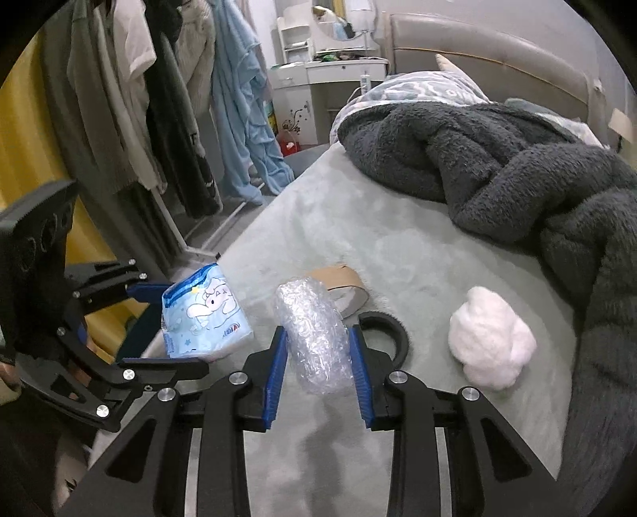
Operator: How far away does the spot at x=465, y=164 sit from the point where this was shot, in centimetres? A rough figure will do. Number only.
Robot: 22
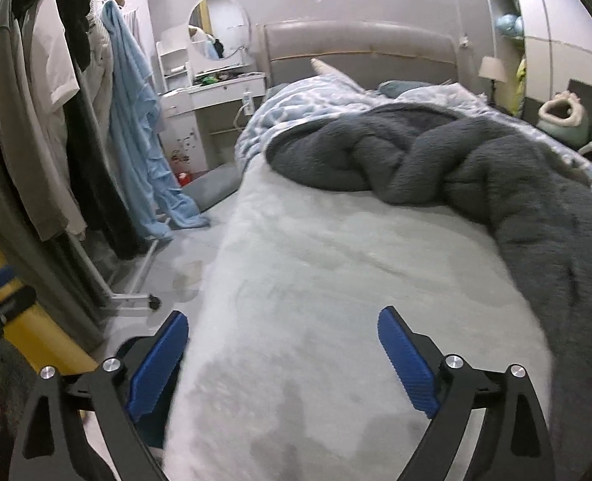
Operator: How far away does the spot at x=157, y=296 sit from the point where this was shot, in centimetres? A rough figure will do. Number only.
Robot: 88
